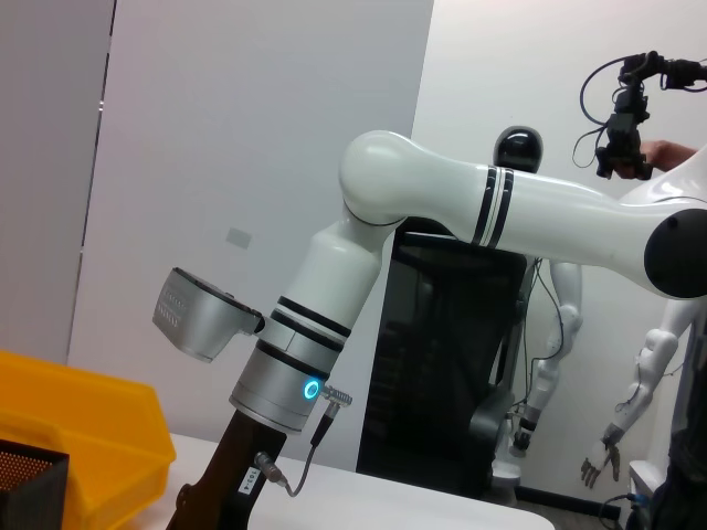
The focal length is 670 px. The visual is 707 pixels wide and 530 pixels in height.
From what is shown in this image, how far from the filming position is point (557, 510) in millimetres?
2718

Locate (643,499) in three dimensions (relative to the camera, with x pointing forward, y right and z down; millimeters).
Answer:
(2482, 1088, 848)

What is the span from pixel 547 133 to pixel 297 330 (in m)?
2.131

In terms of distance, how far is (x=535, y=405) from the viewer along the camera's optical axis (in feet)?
7.571

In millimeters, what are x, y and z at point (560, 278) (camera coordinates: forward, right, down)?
(2266, 720, 36)

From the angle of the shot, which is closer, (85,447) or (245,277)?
(85,447)

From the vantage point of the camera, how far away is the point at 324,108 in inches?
33.36

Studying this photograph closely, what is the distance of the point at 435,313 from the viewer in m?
1.851

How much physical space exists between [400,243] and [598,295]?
3.549ft

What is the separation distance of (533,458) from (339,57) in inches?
88.14

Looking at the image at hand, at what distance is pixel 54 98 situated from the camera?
754 millimetres

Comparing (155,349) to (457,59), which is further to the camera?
(457,59)

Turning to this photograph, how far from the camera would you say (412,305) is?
6.203 feet

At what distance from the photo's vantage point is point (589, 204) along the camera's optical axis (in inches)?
19.72

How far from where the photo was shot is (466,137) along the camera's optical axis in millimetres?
2452

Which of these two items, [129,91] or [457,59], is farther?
[457,59]

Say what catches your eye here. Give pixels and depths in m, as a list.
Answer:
- pen holder (28, 486): 0.429 m
- trash can (83, 432): 0.643 m

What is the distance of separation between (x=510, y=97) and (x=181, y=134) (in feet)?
5.964
